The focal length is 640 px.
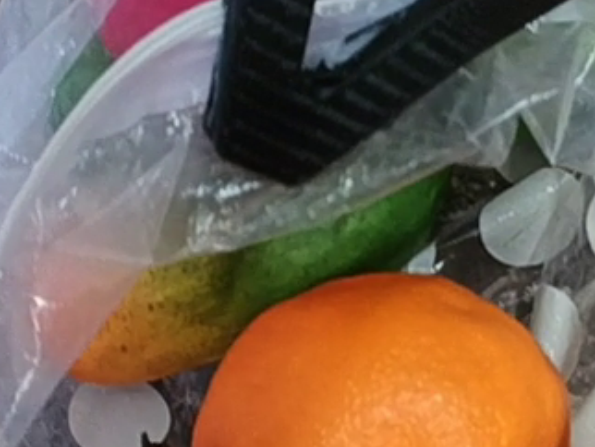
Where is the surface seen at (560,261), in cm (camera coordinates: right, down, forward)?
(7.2, 1.2, 16.4)

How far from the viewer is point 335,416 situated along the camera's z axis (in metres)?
0.089

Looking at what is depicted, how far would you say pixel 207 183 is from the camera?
3.64 inches

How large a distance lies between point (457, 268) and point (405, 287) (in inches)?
2.79

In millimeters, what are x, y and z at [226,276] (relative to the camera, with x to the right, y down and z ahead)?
(-15, 11, 132)

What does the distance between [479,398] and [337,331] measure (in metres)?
0.024

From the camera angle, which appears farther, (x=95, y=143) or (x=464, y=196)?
(x=464, y=196)

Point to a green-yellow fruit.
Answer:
(233, 287)

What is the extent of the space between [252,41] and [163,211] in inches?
1.17

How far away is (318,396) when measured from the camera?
9.1 centimetres

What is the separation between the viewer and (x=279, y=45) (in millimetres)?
78

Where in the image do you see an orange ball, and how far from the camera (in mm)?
(383, 433), 87 mm

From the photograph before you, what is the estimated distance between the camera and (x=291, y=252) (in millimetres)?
132

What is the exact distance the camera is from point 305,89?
82 millimetres

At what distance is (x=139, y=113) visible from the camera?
0.086 metres

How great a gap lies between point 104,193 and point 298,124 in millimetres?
30

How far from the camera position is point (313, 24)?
8.3 cm

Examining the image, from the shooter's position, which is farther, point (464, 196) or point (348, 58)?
point (464, 196)
